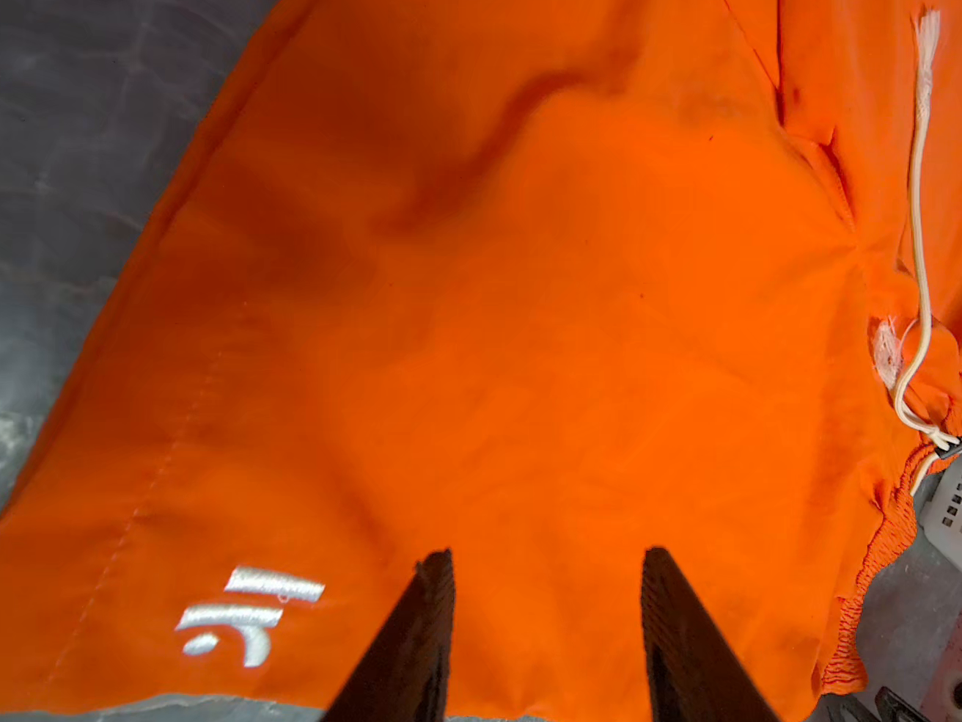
The TCP, moving up or down in the tool frame to center on the white drawstring, needs to go 9 centimeters up.
Along where the gripper points, the separation between its tips and the white drawstring is 23 centimeters.
The left-right offset of the white drawstring with respect to the end effector is 20 centimeters to the right.
